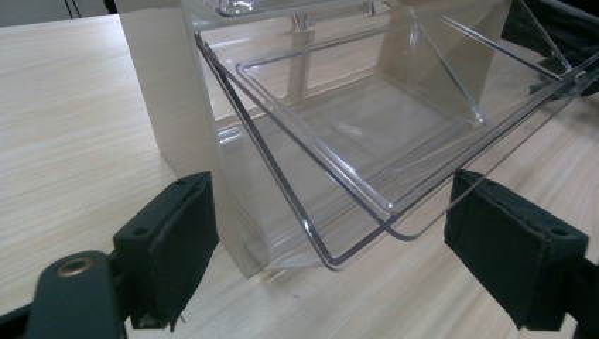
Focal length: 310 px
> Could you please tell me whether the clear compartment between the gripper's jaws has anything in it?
The clear compartment looks empty.
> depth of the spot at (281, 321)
Roughly 0.160 metres.
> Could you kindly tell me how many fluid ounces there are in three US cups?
Three US cups are equal to 24 US fluid ounces.
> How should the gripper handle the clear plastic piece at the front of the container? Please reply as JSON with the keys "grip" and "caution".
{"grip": "Hold it gently by its side edges and move it slowly.", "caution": "Avoid squeezing hard, as clear plastic can scratch or crack."}
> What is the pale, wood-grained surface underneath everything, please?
A tabletop.
